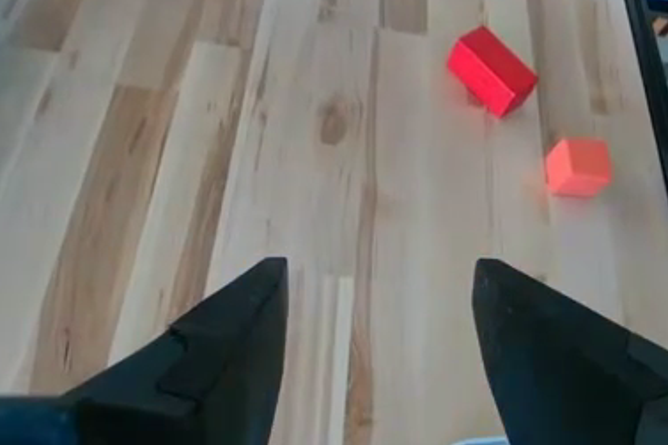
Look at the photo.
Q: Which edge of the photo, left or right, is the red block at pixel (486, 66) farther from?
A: left
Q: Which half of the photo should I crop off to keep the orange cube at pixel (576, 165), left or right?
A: left
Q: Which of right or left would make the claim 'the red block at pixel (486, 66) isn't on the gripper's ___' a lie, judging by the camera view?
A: right
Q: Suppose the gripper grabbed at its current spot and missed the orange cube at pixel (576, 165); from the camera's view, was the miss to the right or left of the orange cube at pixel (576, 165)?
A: left
